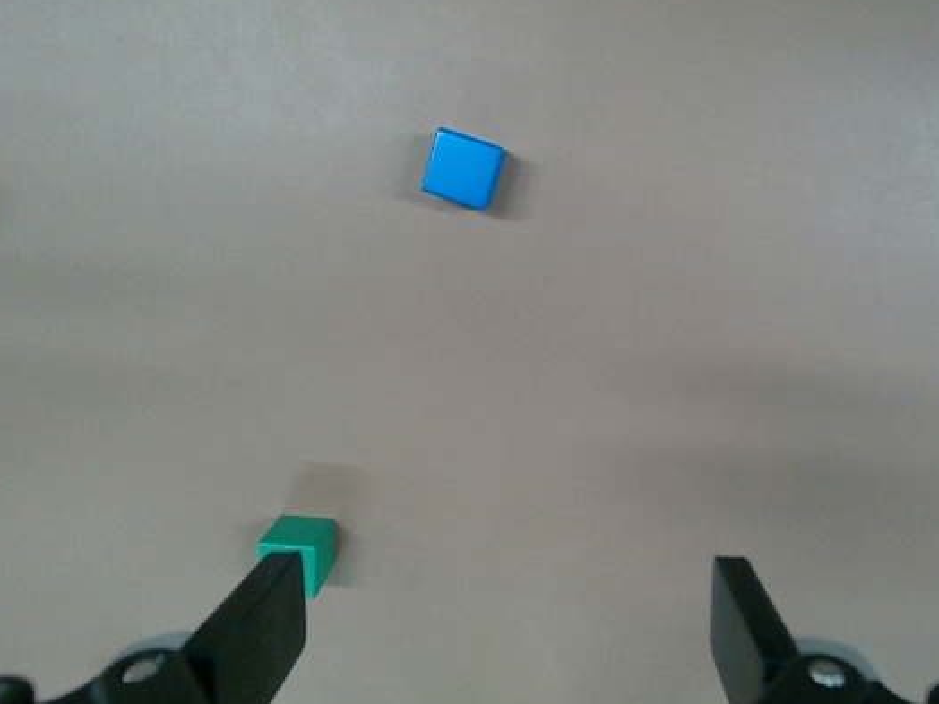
[request] From the wrist camera, does the blue block @ (463, 167) show up left or right of the gripper?
[reply] It's left for the blue block @ (463, 167).
[request] What's the gripper-frame vertical offset between the gripper's line and the blue block @ (463, 167)? Round it.
[reply] About 13 cm up.
